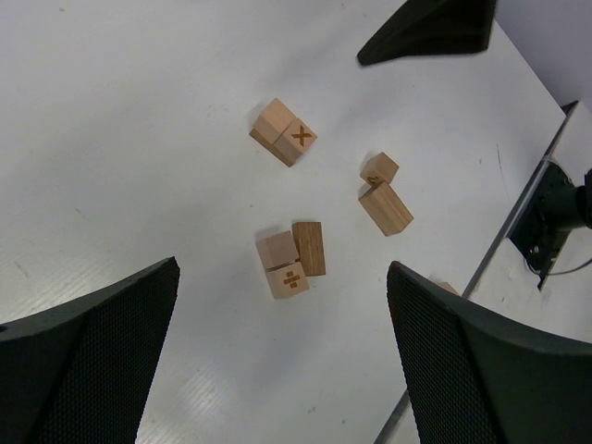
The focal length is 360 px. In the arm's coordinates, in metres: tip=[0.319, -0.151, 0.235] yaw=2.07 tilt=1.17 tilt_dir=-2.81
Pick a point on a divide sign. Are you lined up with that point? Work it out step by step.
Divide sign: at (289, 278)
Where the gripper would land if it went straight down: (202, 296)
Gap right in the picture ≈ 0.081 m
Gap up in the picture ≈ 0.019 m
Picture right, in the arm's axes = (cos(yaw), sin(yaw)) = (cos(2.07), sin(2.07)) = (-0.479, 0.878)
Picture up, in the arm's axes = (-sin(yaw), cos(yaw)) = (-0.878, -0.479)
Move = gap right × picture right + gap up × picture up = 0.081 × (-0.479, 0.878) + 0.019 × (-0.878, -0.479) = (-0.055, 0.062) m
Goal = tip + move = (0.319, -0.151) + (-0.055, 0.062) = (0.264, -0.089) m
Length of the move = √((-0.055)² + 0.062²) = 0.083 m
Lined up (within 0.02 m)? 0.083 ≥ 0.02, so no
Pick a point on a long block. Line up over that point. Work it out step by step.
Long block: at (386, 208)
Where the gripper would land if it went straight down: (202, 296)
Gap right in the picture ≈ 0.202 m
Gap up in the picture ≈ 0.109 m
Picture right, in the arm's axes = (cos(yaw), sin(yaw)) = (cos(2.07), sin(2.07)) = (-0.479, 0.878)
Picture up, in the arm's axes = (-sin(yaw), cos(yaw)) = (-0.878, -0.479)
Move = gap right × picture right + gap up × picture up = 0.202 × (-0.479, 0.878) + 0.109 × (-0.878, -0.479) = (-0.192, 0.125) m
Goal = tip + move = (0.319, -0.151) + (-0.192, 0.125) = (0.127, -0.026) m
Length of the move = √((-0.192)² + 0.125²) = 0.229 m
Lined up before the move (within 0.02 m)? 0.229 ≥ 0.02, so no
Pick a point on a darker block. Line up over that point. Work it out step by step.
Darker block: at (310, 248)
Where the gripper would land if it went straight down: (202, 296)
Gap right in the picture ≈ 0.110 m
Gap up in the picture ≈ 0.055 m
Picture right, in the arm's axes = (cos(yaw), sin(yaw)) = (cos(2.07), sin(2.07)) = (-0.479, 0.878)
Picture up, in the arm's axes = (-sin(yaw), cos(yaw)) = (-0.878, -0.479)
Move = gap right × picture right + gap up × picture up = 0.110 × (-0.479, 0.878) + 0.055 × (-0.878, -0.479) = (-0.101, 0.070) m
Goal = tip + move = (0.319, -0.151) + (-0.101, 0.070) = (0.218, -0.081) m
Length of the move = √((-0.101)² + 0.070²) = 0.123 m
Lined up before the move (within 0.02 m)? 0.123 ≥ 0.02, so no
